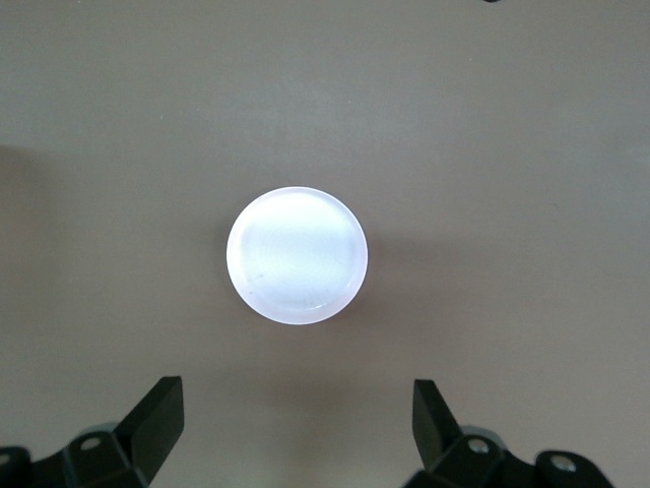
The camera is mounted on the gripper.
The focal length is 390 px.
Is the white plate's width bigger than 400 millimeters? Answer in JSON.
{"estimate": false}
